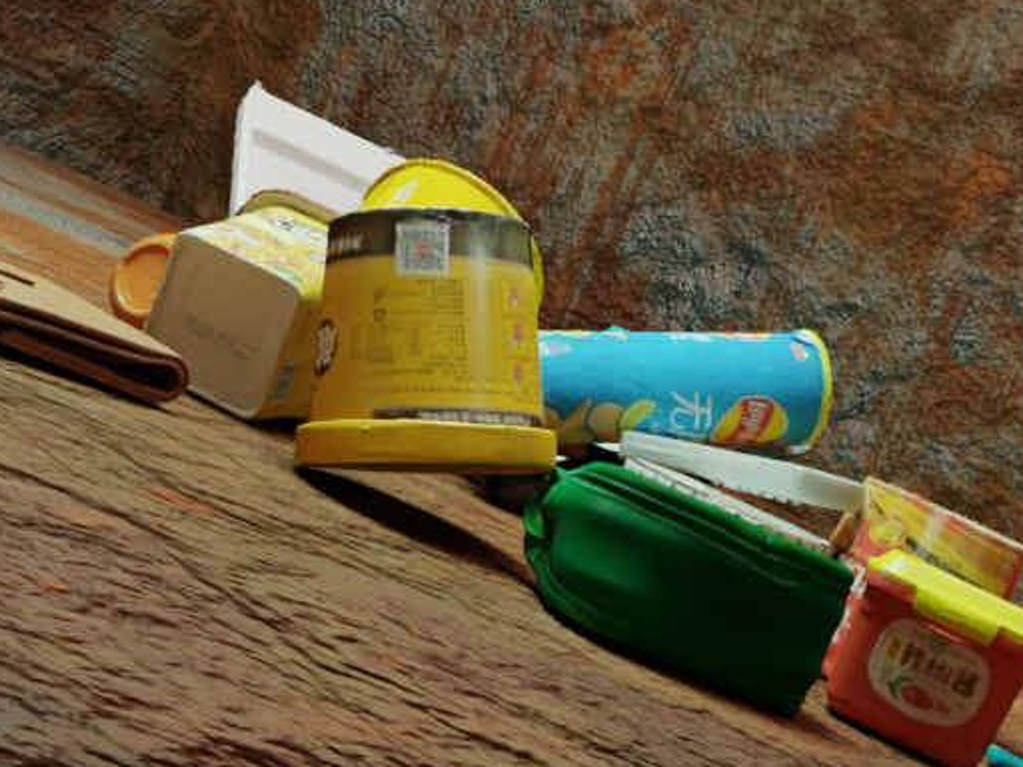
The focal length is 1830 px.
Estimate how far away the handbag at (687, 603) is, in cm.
78.8
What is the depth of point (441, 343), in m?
0.78
